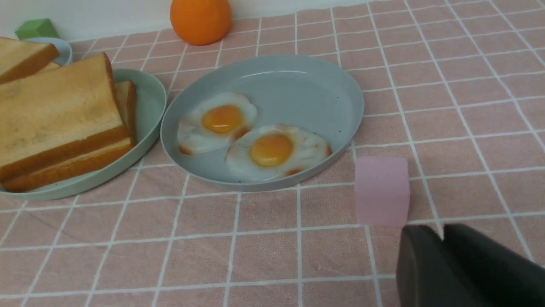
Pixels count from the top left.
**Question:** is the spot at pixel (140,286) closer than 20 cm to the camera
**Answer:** No.

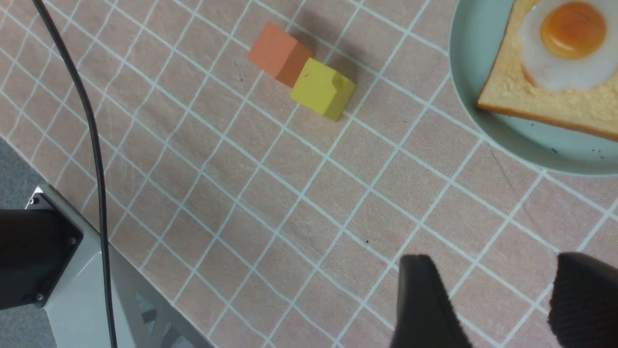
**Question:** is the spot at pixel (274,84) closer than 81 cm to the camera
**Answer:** Yes.

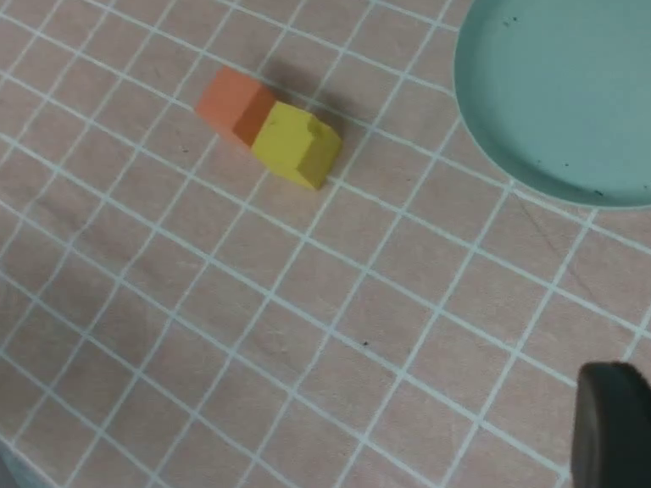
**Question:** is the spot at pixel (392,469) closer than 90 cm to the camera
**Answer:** Yes.

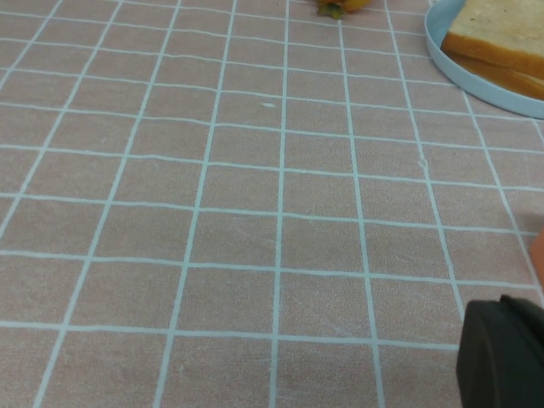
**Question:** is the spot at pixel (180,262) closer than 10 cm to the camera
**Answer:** No.

